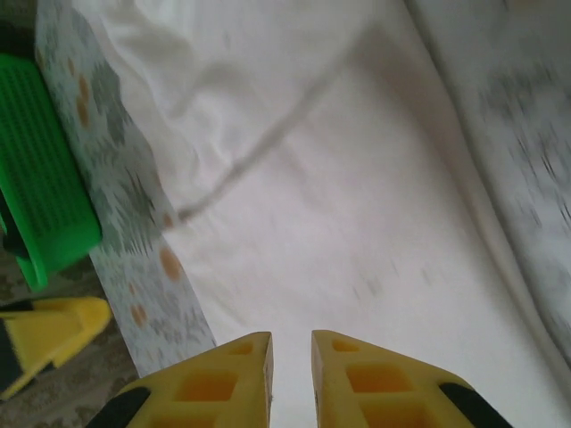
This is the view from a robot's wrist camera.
Less than 9 centimetres between the lens and the point at (312, 199)?
A: No
B: Yes
Answer: A: No
Give me the depth of the point at (324, 106).
A: 9.0 centimetres
B: 30.9 centimetres
C: 16.6 centimetres
Answer: C: 16.6 centimetres
is the point at (178, 156) behind the point at (272, 146) depth-wise
A: Yes
B: No
Answer: A: Yes
Could you figure out which of the point at (510, 139) and the point at (348, 76) is farther away?
A: the point at (510, 139)
B: the point at (348, 76)
Answer: B: the point at (348, 76)
Distance of the point at (429, 175) from the lens?
A: 28.3 centimetres
B: 14.4 centimetres
Answer: B: 14.4 centimetres
Measure the straight-line distance from the point at (178, 156) to the point at (324, 106).
A: 16.7 centimetres
B: 71.7 centimetres
C: 34.6 centimetres
Answer: A: 16.7 centimetres
